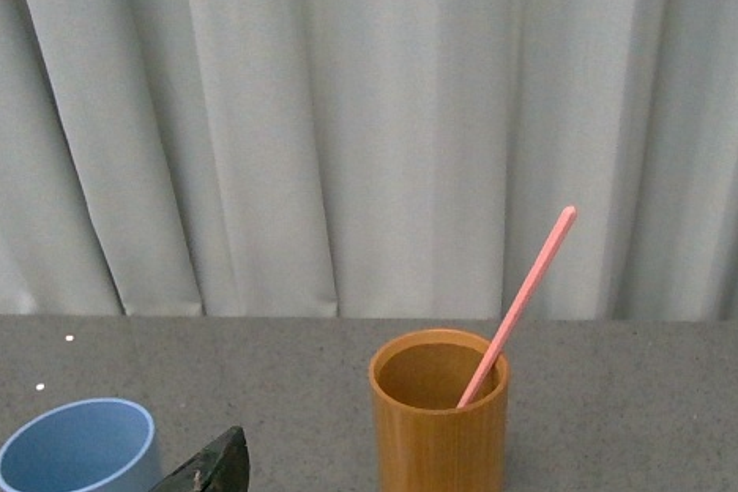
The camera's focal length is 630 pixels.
| the pink chopstick approach-axis distance ahead of gripper | 253 mm |
| left-right and up-down from the tool axis to the cup at (439, 448) | Left 10 mm; down 175 mm |
| end effector lateral offset to the pink chopstick | Right 56 mm |
| end effector advance needed to reach the cup at (439, 448) | 185 mm |
